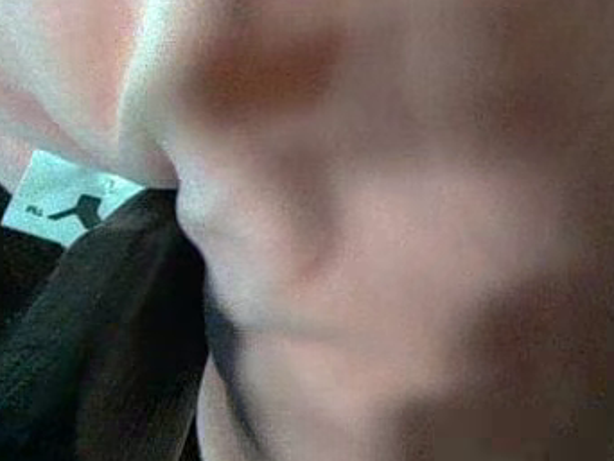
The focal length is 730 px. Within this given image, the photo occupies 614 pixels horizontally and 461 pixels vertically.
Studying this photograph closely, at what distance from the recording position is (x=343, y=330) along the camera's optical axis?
0.258ft

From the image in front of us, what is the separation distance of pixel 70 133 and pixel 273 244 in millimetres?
28

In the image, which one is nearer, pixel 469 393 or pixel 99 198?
pixel 469 393

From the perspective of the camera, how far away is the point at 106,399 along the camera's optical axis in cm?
7.2

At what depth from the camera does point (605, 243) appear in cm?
8.2

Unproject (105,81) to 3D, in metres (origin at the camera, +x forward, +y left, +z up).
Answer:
(0.076, 0.020, 0.015)

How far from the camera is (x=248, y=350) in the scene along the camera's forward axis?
0.086 meters

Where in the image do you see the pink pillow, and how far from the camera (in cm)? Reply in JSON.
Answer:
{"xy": [424, 78], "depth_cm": 7.0}

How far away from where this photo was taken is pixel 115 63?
7.4 cm

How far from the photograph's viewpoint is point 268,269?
0.258ft

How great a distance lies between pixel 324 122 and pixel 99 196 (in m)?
0.049

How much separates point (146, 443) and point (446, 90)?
0.154ft

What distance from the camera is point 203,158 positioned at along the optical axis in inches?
2.94

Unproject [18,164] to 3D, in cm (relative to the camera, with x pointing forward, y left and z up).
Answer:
(10.7, 3.9, 0.9)

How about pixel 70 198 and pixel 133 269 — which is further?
pixel 70 198

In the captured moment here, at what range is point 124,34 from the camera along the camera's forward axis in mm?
72

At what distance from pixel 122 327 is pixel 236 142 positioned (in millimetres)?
20
